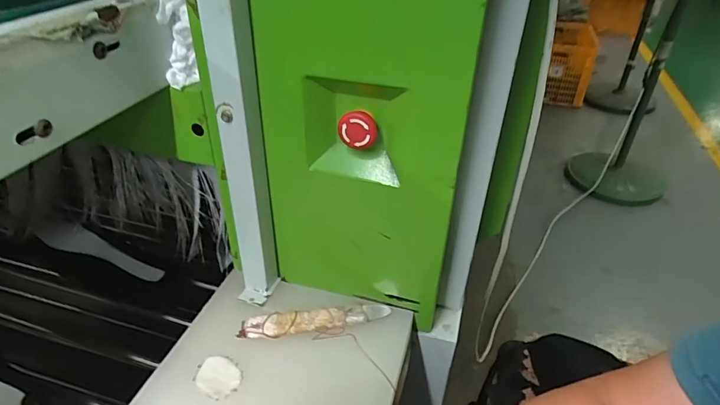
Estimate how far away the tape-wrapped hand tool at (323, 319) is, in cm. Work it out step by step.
Edge pixels: (240, 328), (389, 314)
Physical size across the line of sight ≈ 16.9 cm
Size in pixels = √((389 − 240)² + (328 − 314)²) = 150 px
Focal length ≈ 460 px
Distance = focal length × physical size ÷ size in pixels = 460 × 16.9 ÷ 150 = 51.8 cm
